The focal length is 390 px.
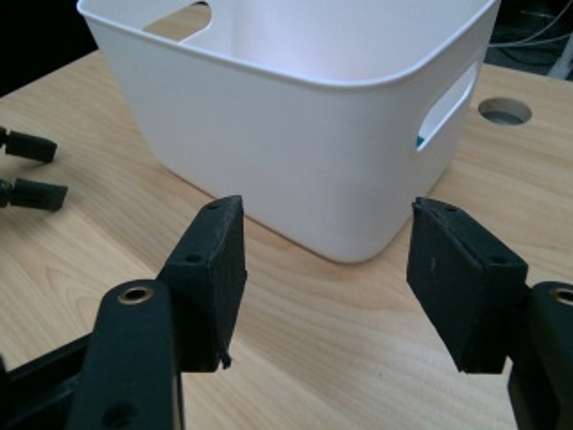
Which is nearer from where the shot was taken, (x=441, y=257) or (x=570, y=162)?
(x=441, y=257)

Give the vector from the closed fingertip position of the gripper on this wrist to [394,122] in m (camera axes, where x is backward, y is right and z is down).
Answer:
(-0.069, 0.039, -0.052)

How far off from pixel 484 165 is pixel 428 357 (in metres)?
0.19

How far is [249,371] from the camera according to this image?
0.771ft

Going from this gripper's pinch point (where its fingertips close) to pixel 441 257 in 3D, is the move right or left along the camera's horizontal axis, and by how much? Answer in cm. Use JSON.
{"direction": "right", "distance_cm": 2.3}

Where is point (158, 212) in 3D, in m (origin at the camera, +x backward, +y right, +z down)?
(-0.338, -0.110, -0.002)

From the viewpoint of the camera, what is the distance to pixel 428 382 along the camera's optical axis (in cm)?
21.9

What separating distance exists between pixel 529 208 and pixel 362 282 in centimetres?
14.7

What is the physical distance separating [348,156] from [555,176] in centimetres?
22.9

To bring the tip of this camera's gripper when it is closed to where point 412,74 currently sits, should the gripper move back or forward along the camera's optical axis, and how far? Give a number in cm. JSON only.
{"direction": "forward", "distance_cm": 5.4}

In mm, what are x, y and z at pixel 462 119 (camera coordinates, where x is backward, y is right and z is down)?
(-279, 129, -70)

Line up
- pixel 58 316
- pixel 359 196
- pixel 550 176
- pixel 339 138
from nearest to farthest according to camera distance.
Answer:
pixel 339 138 < pixel 359 196 < pixel 58 316 < pixel 550 176

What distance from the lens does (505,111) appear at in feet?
1.33

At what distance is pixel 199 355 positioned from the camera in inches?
3.15

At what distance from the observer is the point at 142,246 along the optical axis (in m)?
0.31

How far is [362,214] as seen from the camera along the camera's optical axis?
0.741 ft

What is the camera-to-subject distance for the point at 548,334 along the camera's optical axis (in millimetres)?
60

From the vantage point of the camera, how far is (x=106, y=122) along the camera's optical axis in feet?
1.46

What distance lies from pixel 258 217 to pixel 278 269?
4.2 centimetres

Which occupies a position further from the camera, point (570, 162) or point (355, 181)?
point (570, 162)

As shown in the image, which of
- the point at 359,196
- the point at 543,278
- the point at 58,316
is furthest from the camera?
the point at 58,316

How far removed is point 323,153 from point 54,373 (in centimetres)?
15.5

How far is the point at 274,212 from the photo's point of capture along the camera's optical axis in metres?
0.27

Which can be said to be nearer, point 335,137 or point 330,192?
point 335,137

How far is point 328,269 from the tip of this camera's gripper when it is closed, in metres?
0.17

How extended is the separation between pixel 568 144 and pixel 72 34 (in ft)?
2.79

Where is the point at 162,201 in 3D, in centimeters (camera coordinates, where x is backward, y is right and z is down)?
(-34.6, -11.0, -1.2)
